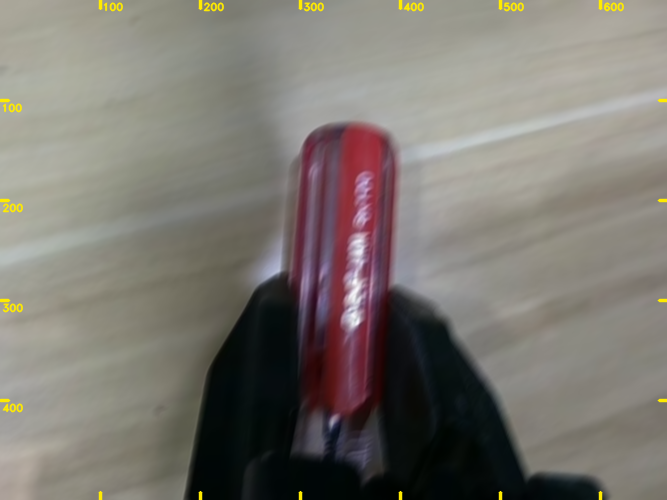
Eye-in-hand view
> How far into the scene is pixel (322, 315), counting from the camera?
About 10.9 cm.
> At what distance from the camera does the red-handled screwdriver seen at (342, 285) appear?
About 10.7 cm.
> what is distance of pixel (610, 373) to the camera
About 13.2 cm.
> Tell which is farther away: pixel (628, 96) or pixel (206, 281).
Pixel (628, 96).
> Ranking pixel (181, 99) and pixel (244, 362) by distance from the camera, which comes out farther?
Pixel (181, 99).
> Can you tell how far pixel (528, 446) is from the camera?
About 12.6 cm.
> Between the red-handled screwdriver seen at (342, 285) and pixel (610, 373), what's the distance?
About 7.6 cm.
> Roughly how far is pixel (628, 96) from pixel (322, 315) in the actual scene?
About 10.7 cm.
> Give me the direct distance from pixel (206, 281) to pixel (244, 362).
About 4.2 cm.
